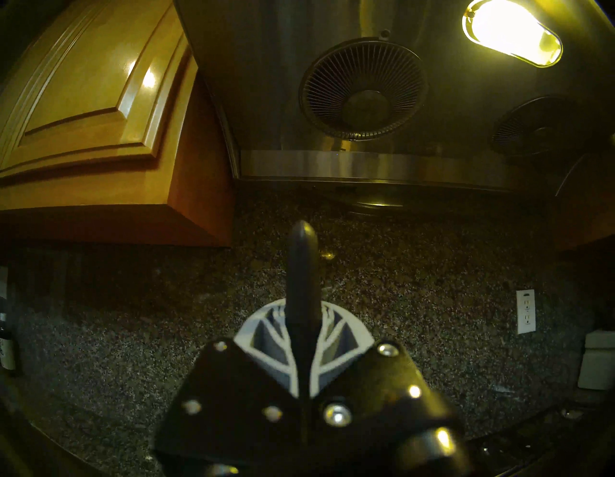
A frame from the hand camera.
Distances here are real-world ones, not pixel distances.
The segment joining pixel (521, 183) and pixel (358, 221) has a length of 46.0 cm.
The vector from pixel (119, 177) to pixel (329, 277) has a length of 42.7 cm.
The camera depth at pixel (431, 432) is 4.4 cm.
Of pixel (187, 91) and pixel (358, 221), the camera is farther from pixel (358, 221).
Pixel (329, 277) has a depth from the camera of 52.8 cm.
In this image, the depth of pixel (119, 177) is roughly 27.6 cm.
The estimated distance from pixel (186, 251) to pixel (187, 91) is 35.4 cm.
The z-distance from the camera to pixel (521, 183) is 52.5 cm.
